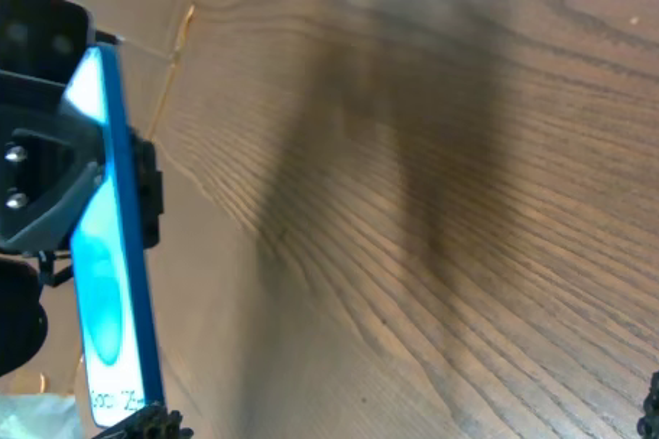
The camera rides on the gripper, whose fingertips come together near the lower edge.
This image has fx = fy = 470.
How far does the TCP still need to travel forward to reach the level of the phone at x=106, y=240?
about 0.099 metres
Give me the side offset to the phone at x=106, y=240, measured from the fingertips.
left by 0.115 metres
